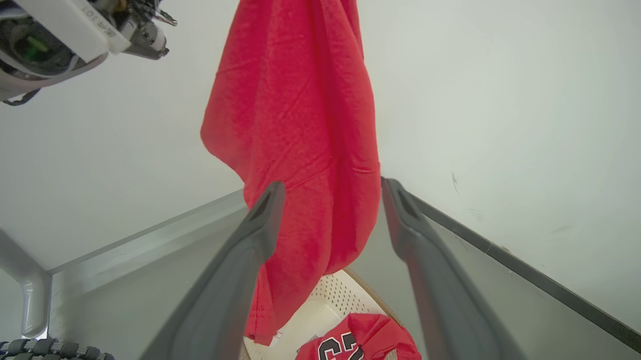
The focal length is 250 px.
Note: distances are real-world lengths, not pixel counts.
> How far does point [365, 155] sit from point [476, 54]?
Just about 23.9 inches.
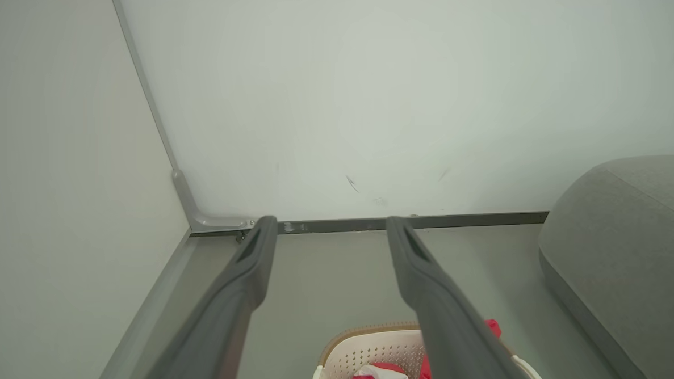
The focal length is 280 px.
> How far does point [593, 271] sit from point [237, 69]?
Just about 34.1 inches.
